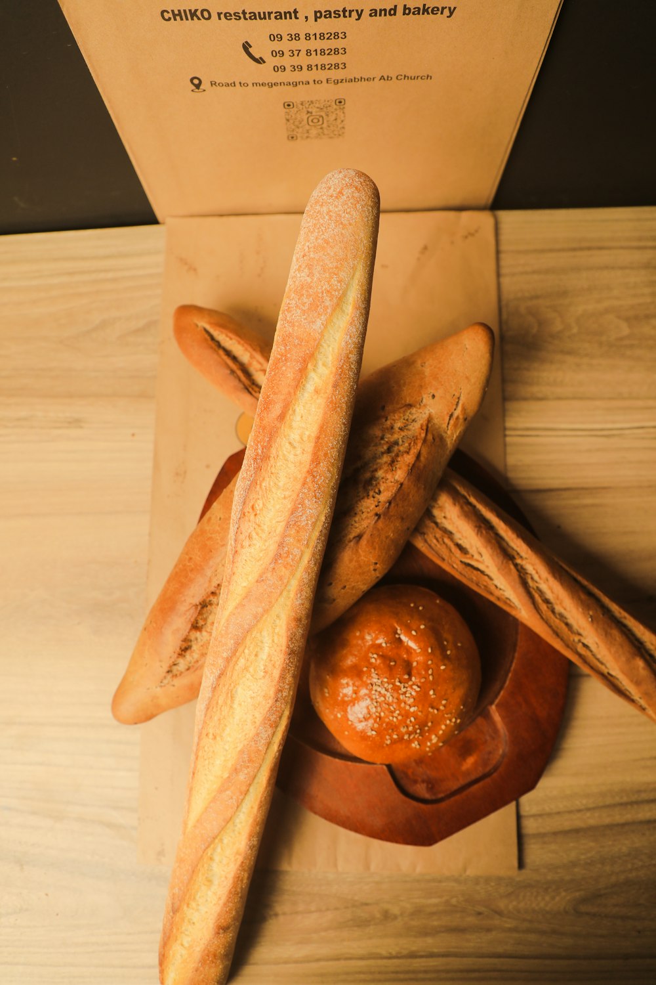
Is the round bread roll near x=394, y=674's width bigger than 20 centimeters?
No
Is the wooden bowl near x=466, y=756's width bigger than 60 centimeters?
No
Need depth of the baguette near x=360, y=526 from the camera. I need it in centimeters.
46.0 centimeters.
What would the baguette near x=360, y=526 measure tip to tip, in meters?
Approximately 0.333 meters.
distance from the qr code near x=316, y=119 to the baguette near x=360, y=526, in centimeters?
The distance is about 27.7 centimeters.
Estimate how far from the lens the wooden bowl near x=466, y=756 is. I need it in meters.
0.517 meters.
